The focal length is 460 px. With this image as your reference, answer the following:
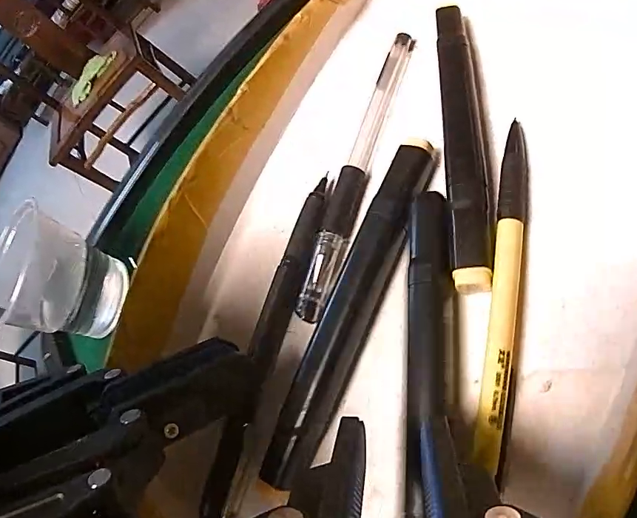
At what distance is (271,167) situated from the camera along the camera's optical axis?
220 millimetres

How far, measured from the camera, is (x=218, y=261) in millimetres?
216

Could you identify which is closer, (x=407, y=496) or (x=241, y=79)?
(x=407, y=496)

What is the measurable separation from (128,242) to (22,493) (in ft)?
0.672

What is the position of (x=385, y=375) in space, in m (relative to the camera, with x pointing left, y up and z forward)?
(-0.022, -0.040, 0.151)

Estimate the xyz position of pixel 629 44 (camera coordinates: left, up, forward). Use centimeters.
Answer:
(-12.2, 9.4, 14.0)

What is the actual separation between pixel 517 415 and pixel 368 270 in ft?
0.234

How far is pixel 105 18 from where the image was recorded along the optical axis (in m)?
1.361

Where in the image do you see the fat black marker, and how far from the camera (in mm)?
(425, 315), 140 mm

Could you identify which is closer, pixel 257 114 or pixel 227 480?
pixel 227 480

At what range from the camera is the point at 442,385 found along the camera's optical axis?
13.0 cm

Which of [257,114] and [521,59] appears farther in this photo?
[257,114]

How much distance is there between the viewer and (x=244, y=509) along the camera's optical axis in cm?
16.2

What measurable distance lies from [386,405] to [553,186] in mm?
96

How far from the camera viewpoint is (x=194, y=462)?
7.11 inches

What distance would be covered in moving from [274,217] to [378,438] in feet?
0.355

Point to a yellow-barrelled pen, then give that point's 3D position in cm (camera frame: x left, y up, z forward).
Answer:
(502, 315), at (-5.6, -1.7, 13.1)

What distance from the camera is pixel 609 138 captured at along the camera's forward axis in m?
0.136

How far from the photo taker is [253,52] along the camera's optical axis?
0.916 ft
